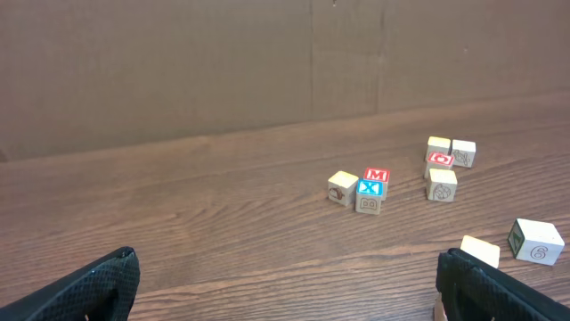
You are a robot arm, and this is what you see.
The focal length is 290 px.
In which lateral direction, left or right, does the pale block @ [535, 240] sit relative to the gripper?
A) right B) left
A
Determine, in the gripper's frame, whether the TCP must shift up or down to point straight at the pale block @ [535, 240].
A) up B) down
B
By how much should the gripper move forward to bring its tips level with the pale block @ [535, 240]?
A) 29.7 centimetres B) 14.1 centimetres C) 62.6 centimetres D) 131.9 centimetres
B
